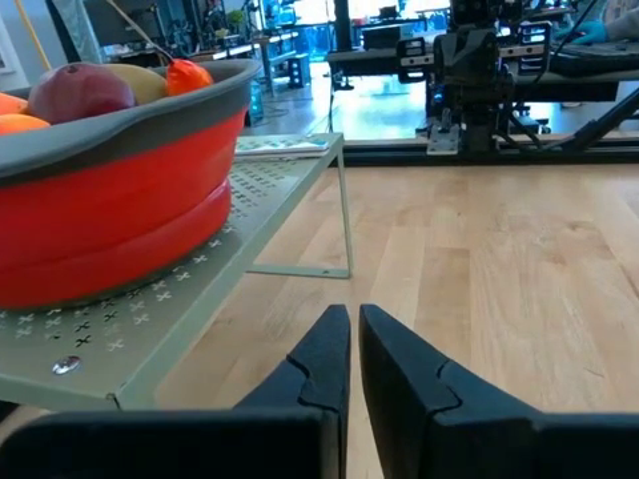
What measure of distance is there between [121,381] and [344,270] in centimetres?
35.0

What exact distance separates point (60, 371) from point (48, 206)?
5.9cm

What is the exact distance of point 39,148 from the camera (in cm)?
11.3

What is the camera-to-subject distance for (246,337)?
1.309ft

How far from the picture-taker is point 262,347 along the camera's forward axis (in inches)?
15.09

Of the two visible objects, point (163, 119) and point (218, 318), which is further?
point (218, 318)

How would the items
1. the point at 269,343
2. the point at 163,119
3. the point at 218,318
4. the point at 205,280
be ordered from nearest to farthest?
1. the point at 163,119
2. the point at 205,280
3. the point at 269,343
4. the point at 218,318

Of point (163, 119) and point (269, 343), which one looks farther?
point (269, 343)

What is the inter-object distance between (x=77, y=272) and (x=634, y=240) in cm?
53.6

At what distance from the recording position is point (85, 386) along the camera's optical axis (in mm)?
142

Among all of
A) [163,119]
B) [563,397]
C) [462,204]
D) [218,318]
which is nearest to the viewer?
[163,119]

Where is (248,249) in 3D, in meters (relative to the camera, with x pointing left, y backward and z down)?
(0.037, -0.223, 0.005)

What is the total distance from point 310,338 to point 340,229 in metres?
0.49

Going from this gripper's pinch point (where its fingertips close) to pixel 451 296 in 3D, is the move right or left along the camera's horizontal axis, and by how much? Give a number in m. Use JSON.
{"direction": "right", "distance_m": 0.121}

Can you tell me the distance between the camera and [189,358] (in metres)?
0.38

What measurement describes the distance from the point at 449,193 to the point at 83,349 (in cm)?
56.5

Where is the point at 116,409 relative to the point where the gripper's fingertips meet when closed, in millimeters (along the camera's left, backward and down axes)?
(75, -30, 36)

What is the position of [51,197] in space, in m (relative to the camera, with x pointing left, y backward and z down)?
(0.087, -0.137, -0.014)

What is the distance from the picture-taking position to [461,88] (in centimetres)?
68.7

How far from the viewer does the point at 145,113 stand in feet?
0.45

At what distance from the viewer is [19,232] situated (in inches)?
5.61

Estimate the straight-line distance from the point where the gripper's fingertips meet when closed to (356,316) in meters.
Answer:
0.30

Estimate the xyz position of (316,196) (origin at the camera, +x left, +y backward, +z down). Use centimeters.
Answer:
(0.6, -68.6, -6.8)

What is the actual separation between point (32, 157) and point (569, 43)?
1280 millimetres

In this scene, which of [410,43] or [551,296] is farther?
[410,43]

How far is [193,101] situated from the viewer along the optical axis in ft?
0.50

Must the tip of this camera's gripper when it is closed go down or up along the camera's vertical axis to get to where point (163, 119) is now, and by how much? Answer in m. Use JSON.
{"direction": "up", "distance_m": 0.062}
